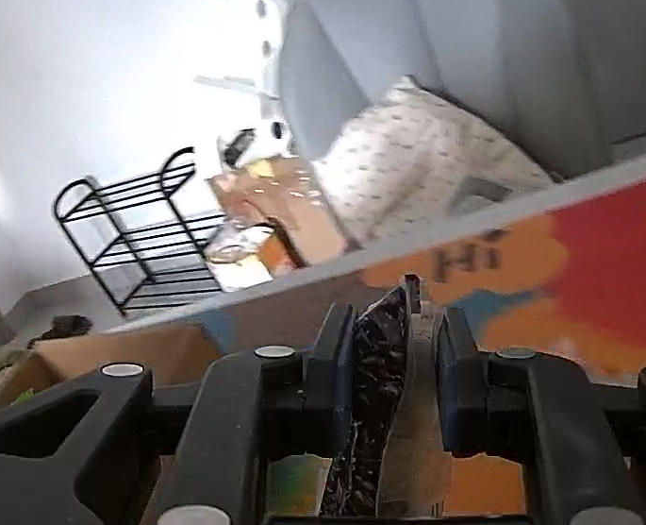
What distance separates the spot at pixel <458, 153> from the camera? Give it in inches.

38.6 inches

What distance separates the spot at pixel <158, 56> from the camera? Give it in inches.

84.3 inches

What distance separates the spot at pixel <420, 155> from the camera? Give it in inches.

38.7 inches

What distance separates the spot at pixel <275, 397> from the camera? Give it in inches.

4.0 inches

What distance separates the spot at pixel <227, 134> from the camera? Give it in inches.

79.8 inches

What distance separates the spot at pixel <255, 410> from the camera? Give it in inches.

3.4 inches

